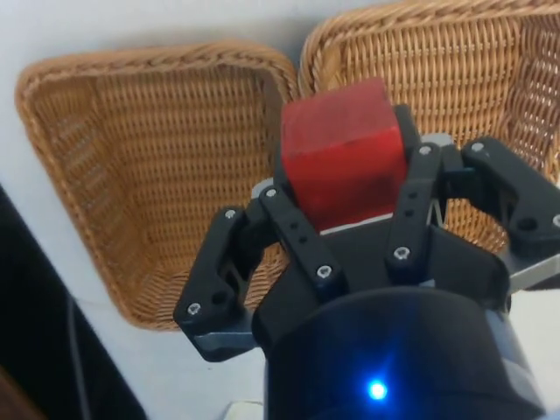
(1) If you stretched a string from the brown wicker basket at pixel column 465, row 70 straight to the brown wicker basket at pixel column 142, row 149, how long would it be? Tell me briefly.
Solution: Estimated: 26.9 cm.
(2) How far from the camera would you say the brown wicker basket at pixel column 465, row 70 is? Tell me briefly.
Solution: Somewhere near 40.3 cm.
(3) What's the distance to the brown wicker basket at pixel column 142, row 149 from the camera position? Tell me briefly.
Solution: 45.8 cm, roughly.
